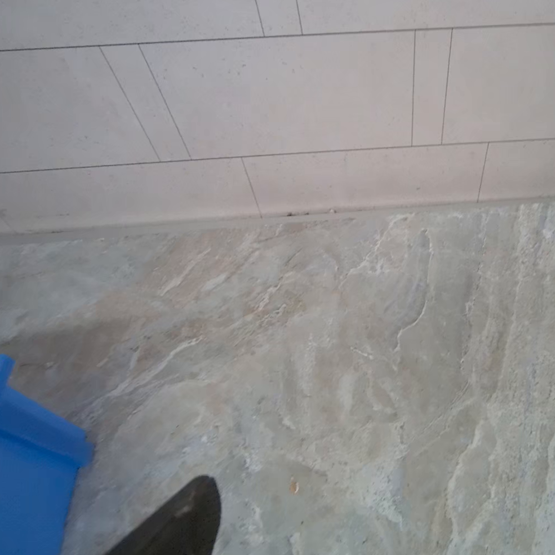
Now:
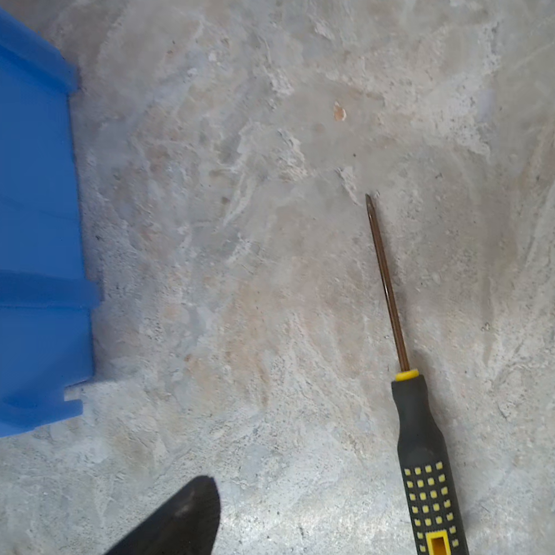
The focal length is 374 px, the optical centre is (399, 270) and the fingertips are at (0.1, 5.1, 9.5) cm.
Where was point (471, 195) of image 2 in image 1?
out of view
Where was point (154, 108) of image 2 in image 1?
[149, 479]
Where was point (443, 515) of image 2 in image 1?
out of view
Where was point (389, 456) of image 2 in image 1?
out of view
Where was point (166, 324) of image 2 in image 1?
out of view
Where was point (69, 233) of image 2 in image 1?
out of view
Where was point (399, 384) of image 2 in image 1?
out of view
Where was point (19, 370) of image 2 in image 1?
out of view
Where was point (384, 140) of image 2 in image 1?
[325, 510]
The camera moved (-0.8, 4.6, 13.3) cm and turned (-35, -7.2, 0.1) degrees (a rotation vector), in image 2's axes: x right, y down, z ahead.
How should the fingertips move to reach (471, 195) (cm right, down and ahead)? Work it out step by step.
In image 1: out of view, so can't triangulate
Depth ≈ 21.5 cm
Right of the camera ≈ 4.1 cm
Down from the camera ≈ -4.0 cm
From the fingertips = (right, down, depth) - fingertips = (4.1, -4.0, 21.5) - (0.1, 5.1, 9.5) = (4.0, -9.1, 12.0) cm
Would the fingertips close on that exact spot? no
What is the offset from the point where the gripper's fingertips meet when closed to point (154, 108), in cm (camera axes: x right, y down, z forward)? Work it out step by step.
In image 1: (149, 479)
Lens distortion: small, but non-square pixels can throw off triangulation
Depth ≈ 24.4 cm
Right of the camera ≈ -16.0 cm
Down from the camera ≈ -9.9 cm
From the fingertips = (right, down, depth) - fingertips = (-16.0, -9.9, 24.4) - (0.1, 5.1, 9.5) = (-16.1, -15.0, 14.9) cm
Would the fingertips close on that exact spot? no
